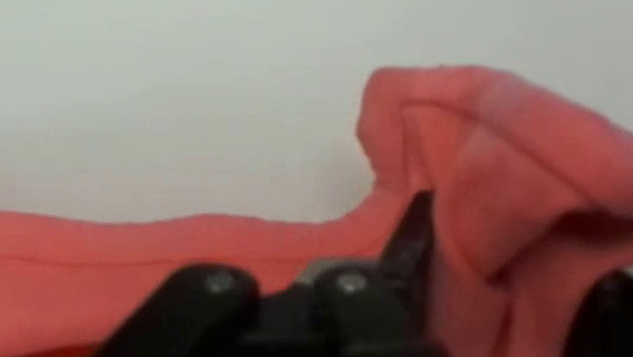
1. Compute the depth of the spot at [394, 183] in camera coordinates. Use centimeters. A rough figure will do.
19
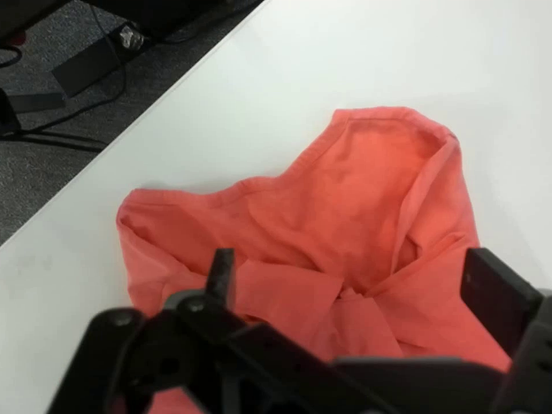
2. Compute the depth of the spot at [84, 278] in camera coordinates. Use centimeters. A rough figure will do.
38
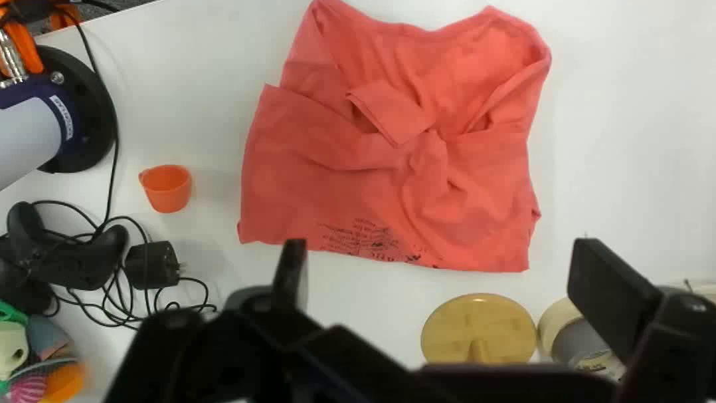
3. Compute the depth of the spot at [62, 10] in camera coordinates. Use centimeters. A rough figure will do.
55
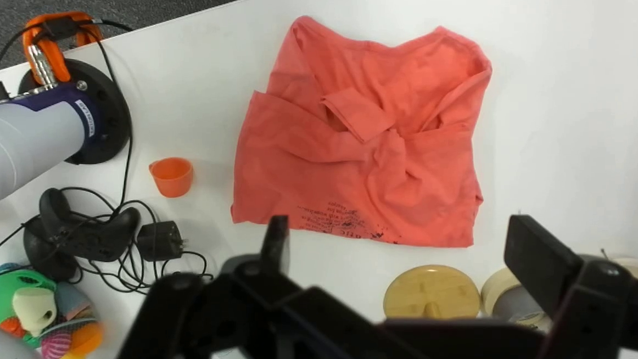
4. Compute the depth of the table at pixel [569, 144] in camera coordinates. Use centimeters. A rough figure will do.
58
